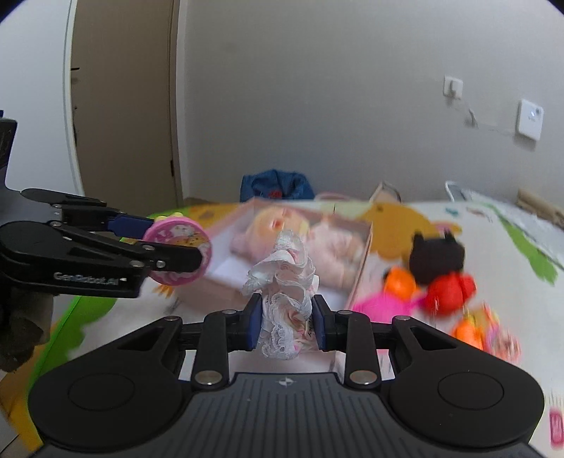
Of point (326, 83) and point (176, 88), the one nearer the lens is point (326, 83).
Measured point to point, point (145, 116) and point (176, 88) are 28.0cm apart.
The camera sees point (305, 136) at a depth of 122.1cm.
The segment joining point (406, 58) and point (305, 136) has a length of 63.0cm.
